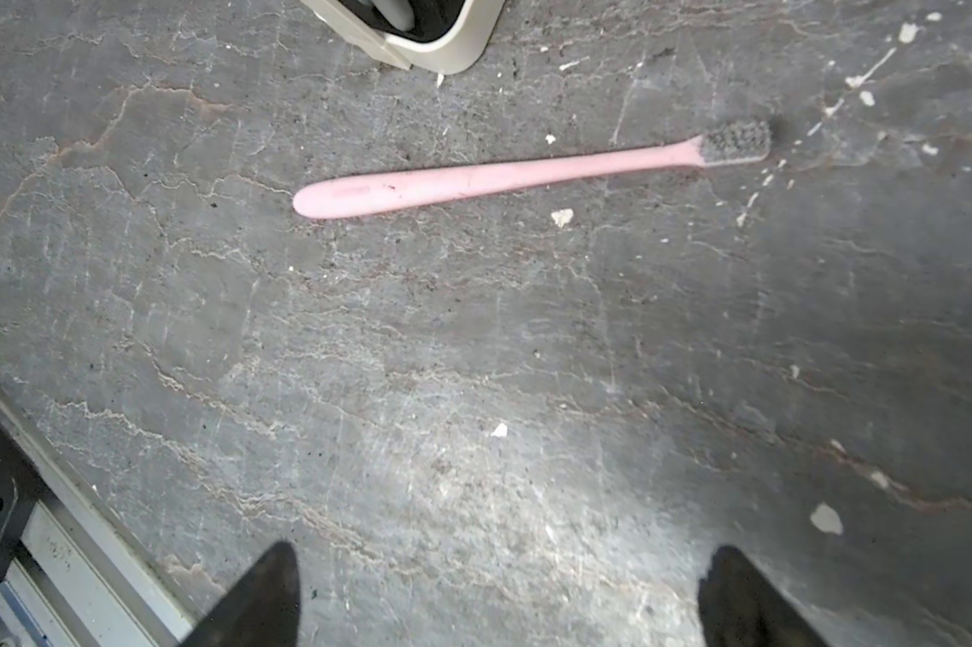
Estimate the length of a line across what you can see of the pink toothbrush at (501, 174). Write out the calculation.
Actual size ≈ 18.0 cm
Opposite edges: (293, 203), (770, 138)
Size in the image = √((770 - 293)² + (203 - 138)²) = 481 px
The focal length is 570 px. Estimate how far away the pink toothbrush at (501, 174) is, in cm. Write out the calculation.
Depth = focal length × actual size / size in the image = 570 × 18.0 / 481 = 21.3 cm
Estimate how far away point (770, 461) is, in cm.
16.3
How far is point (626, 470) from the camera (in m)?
0.178
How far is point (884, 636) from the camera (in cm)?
14.6
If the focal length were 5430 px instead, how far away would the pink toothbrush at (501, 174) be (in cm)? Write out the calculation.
Depth = focal length × actual size / size in the image = 5430 × 18.0 / 481 = 203.2 cm
